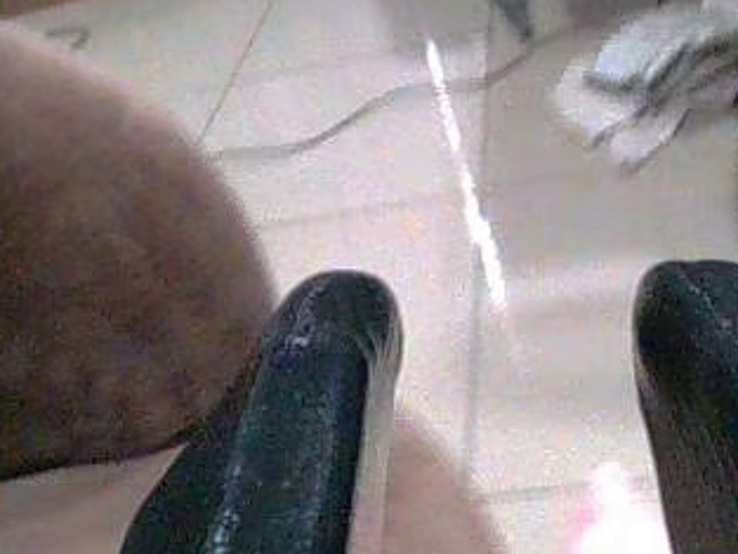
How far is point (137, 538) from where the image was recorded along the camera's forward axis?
66mm

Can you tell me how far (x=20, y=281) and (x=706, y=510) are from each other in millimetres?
544

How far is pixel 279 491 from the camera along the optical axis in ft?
0.214

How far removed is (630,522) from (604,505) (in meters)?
0.016

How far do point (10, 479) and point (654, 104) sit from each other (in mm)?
1038

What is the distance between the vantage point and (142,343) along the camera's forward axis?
0.590 metres

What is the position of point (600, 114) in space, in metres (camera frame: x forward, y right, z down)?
(1.408, 0.345, -0.243)

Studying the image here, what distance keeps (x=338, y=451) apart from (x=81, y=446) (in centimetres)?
58.8

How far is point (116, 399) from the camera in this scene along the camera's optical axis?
60.5cm

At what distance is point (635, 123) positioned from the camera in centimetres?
137.0

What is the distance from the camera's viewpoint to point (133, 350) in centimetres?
59.1

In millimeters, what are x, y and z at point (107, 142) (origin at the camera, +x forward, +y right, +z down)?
(562, -149, -78)

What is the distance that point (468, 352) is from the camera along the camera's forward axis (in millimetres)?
1139

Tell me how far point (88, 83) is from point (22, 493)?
26.4 cm

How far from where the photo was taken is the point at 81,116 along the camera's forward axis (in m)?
0.561

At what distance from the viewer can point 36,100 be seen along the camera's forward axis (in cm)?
55.8

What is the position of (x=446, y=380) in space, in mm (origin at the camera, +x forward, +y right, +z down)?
(1115, 91, 118)

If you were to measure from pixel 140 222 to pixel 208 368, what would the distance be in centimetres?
10.6
